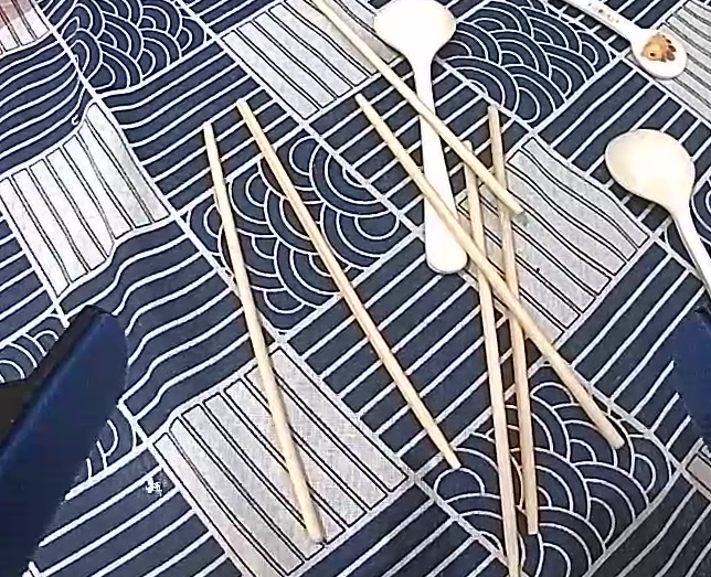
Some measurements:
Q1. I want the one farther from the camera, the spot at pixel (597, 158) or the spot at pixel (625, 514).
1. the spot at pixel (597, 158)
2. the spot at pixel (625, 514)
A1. 1

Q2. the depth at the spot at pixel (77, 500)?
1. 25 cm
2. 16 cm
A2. 1

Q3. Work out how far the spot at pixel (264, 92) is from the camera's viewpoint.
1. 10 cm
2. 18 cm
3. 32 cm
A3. 3

